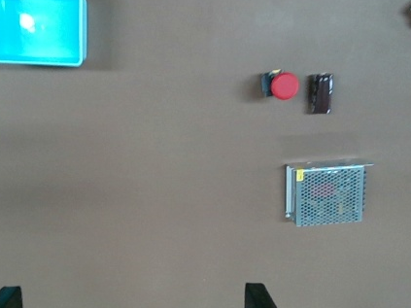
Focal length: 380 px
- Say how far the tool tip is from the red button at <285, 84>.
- approximately 43.4 centimetres
